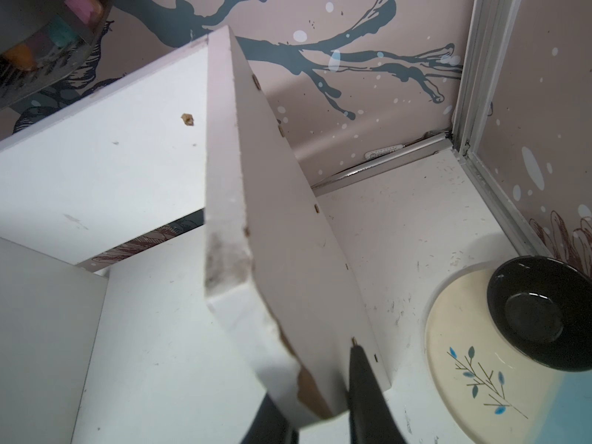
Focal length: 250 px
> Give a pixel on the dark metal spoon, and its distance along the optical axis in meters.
I can't find the dark metal spoon in this picture.
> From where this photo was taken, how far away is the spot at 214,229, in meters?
Maybe 0.064 m.
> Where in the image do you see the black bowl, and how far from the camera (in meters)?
552,316, 0.273 m
